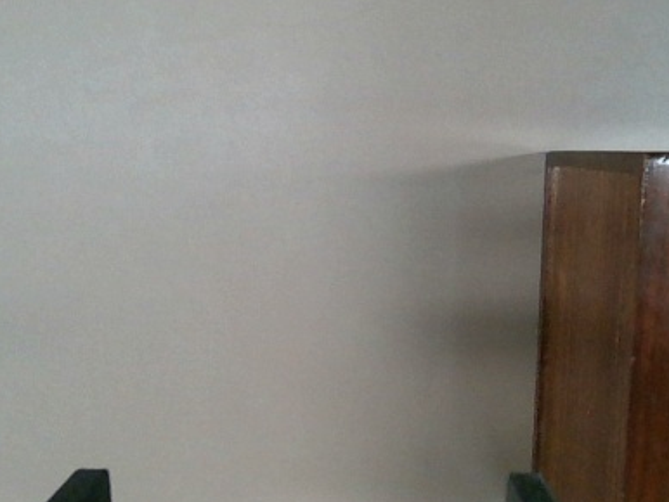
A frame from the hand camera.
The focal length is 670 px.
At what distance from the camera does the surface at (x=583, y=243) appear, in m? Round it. Its depth is about 0.46m.
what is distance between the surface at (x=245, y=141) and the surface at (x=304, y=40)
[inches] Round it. Straight line: 4in.
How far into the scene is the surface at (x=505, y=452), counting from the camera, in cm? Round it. It's 60cm away.
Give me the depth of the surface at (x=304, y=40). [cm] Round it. It's about 56cm away.
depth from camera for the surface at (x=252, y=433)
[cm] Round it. 61cm, roughly.
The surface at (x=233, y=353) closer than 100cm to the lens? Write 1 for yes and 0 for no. 1
